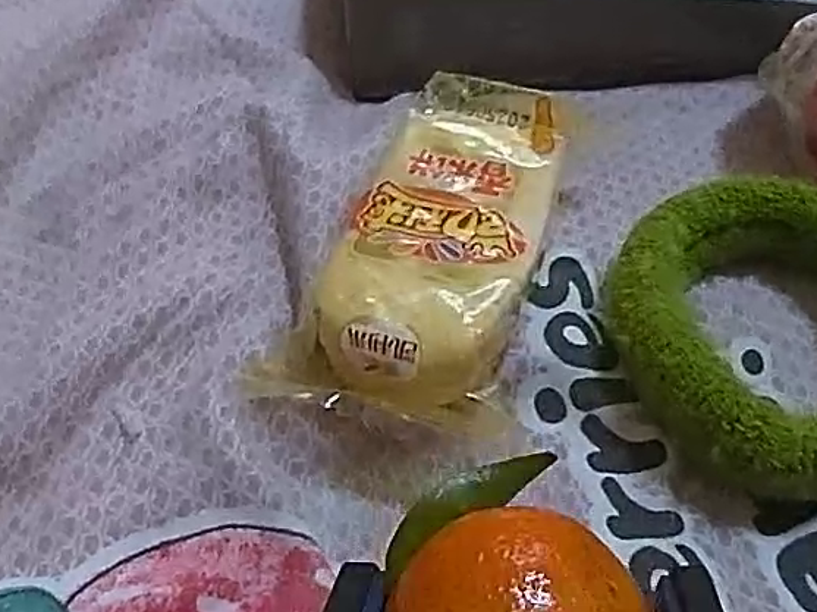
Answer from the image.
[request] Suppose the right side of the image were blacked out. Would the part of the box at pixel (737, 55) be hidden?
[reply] yes
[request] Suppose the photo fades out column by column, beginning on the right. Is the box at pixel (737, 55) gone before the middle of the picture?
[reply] yes
